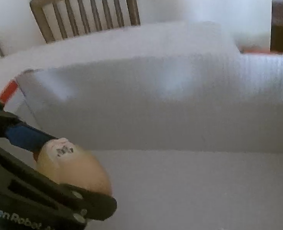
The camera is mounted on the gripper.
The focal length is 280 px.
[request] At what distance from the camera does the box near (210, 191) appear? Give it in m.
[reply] The box near (210, 191) sits about 0.249 m away.
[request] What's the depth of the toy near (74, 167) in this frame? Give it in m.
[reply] Depth: 0.185 m.
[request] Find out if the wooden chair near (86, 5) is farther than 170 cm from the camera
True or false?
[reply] false
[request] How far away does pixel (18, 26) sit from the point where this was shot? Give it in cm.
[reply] 126.5 cm, roughly.
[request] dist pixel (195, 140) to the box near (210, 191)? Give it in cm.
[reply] Close to 5.4 cm.
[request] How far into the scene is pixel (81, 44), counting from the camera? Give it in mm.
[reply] The camera is 571 mm from pixel (81, 44).
